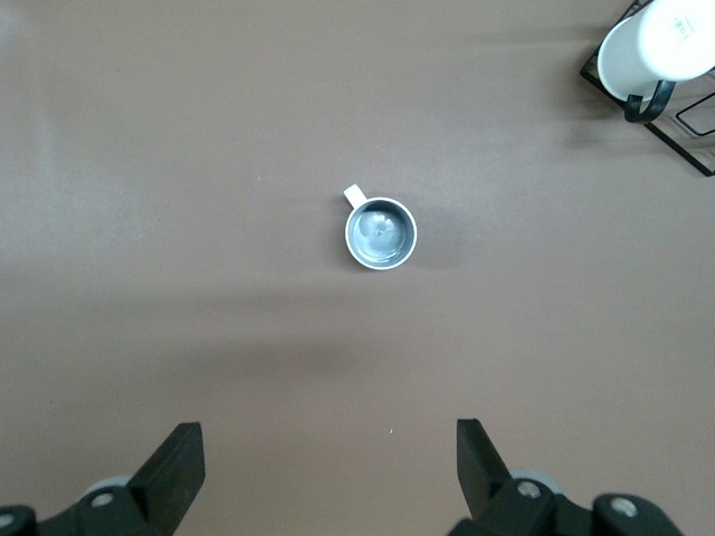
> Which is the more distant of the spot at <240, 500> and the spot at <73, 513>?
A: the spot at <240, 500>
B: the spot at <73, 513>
A
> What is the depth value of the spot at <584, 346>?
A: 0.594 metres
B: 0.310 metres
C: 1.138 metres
A
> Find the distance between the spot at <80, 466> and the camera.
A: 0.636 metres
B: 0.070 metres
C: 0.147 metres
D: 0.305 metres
A
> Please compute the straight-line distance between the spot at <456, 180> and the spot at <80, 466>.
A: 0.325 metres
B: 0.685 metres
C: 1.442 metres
B
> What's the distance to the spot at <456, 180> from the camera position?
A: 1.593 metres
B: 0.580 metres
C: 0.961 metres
B
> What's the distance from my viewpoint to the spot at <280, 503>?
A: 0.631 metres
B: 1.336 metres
A
